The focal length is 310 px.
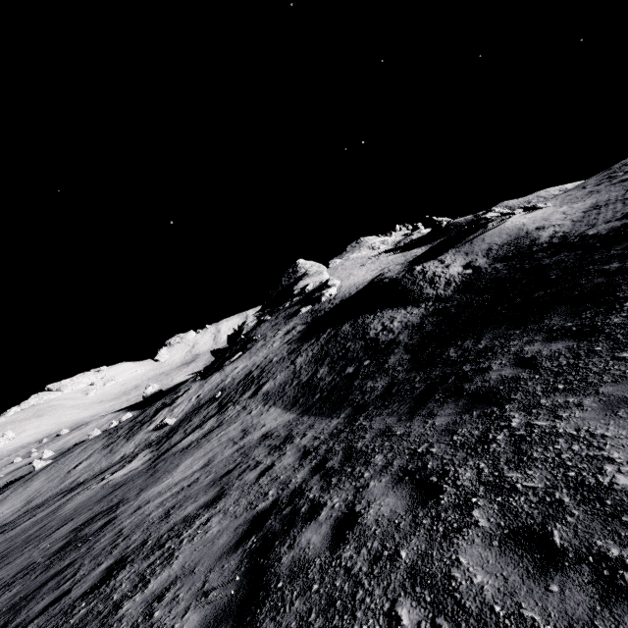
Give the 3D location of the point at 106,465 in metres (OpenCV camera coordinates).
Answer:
(-15.15, 11.07, 22.92)

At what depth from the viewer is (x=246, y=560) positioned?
4.01 meters

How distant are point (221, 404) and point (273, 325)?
26687 millimetres

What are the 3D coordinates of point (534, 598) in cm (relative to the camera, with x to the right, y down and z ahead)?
(132, 171, 189)

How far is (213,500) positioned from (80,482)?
21.2m

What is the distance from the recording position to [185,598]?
382 cm

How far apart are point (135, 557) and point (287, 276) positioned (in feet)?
244

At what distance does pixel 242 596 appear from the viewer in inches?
132

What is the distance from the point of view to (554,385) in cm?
422

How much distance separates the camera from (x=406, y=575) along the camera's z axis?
2500 mm

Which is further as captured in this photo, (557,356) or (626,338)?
(557,356)

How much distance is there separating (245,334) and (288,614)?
5747 centimetres

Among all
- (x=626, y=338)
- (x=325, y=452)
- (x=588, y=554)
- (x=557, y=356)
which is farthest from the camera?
(x=325, y=452)

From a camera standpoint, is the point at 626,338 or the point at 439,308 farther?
the point at 439,308

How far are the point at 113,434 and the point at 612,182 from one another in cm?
4517

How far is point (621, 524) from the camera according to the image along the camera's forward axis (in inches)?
80.5

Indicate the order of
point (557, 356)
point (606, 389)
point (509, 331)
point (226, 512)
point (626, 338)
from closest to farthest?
point (606, 389) < point (626, 338) < point (557, 356) < point (226, 512) < point (509, 331)

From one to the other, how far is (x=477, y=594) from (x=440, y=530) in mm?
711

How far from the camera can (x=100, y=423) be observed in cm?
7156

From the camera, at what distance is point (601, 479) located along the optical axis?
8.04 feet

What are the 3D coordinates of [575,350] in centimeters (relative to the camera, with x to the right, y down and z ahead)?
(406, 57, 488)

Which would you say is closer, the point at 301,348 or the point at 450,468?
the point at 450,468

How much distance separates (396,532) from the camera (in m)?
3.05
